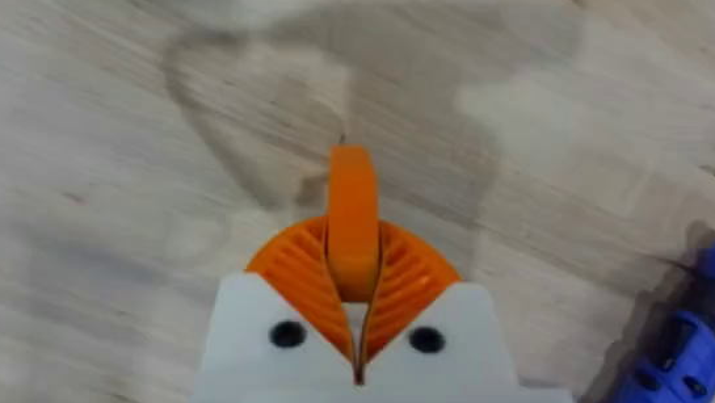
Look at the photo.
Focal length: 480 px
Of the spot at x=63, y=127 and the spot at x=710, y=164, the more remote from the camera is the spot at x=710, y=164.
In this image, the depth of the spot at x=282, y=41 is roughly 25.6 cm.
In the real scene, the spot at x=394, y=38 and the spot at x=63, y=127 are separated by 18.7 cm, point to point.
The estimated depth of the spot at x=433, y=51 from the camera is 26.5 cm.
The actual distance between the spot at x=433, y=51 and the spot at x=710, y=164 is close to 19.0 cm.
